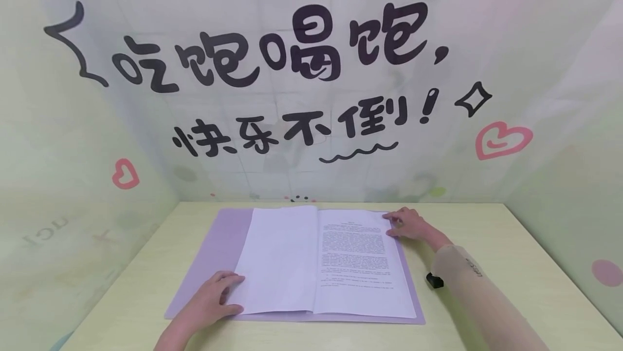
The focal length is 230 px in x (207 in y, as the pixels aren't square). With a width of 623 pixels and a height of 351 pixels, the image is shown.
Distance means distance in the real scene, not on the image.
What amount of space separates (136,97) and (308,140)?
1.275 feet

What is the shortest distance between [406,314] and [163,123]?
69.7cm

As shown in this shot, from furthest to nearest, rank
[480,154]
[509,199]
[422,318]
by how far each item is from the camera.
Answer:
[509,199] > [480,154] > [422,318]

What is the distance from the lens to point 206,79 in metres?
0.47

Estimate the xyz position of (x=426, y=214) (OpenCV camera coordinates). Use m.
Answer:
(0.431, 0.181, 0.944)

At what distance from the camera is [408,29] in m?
0.42

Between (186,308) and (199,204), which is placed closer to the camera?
(186,308)

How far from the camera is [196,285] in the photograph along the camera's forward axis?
1.690ft

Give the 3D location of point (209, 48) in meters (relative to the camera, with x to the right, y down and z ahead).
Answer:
(-0.203, -0.253, 0.427)

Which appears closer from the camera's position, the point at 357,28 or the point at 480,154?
the point at 357,28

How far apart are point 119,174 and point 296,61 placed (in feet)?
1.58

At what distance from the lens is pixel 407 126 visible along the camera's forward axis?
552 millimetres

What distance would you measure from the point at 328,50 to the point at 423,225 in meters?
0.44

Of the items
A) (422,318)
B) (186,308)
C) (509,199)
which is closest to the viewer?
(186,308)

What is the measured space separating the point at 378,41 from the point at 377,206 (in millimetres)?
470

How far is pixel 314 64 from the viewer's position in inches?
17.65

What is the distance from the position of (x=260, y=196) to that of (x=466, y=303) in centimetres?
56.5

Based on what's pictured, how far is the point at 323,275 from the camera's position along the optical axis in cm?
51.1

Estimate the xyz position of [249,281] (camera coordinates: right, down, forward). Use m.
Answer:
(-0.156, 0.263, 0.517)

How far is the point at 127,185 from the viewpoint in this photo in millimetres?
546

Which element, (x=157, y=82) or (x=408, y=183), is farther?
(x=408, y=183)

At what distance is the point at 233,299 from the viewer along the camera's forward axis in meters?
0.49

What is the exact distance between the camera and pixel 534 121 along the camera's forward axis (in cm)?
51.8
